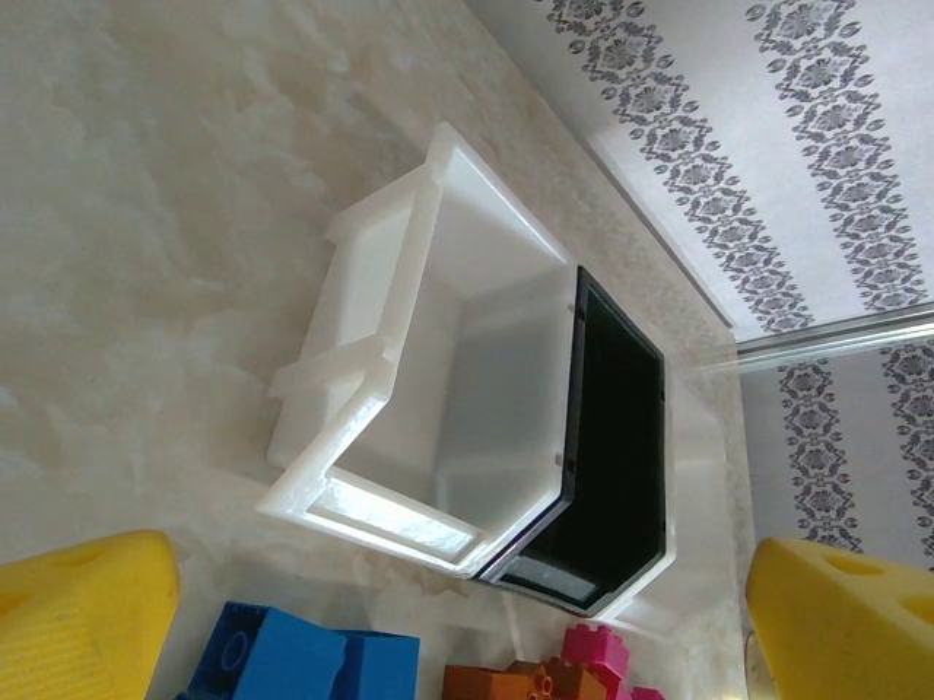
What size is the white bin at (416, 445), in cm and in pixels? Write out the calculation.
Physical span ≈ 18.3 cm
Edges: (380, 548), (500, 183)
Apparent span = √((500 − 380)² + (548 − 183)²) = 384 px
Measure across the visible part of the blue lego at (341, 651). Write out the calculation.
Physical span ≈ 8.6 cm
Edges: (205, 651), (418, 651)
Apparent span = 418 − 205 = 213 px
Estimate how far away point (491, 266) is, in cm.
33.5
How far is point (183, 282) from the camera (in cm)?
23.5
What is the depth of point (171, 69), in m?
0.25
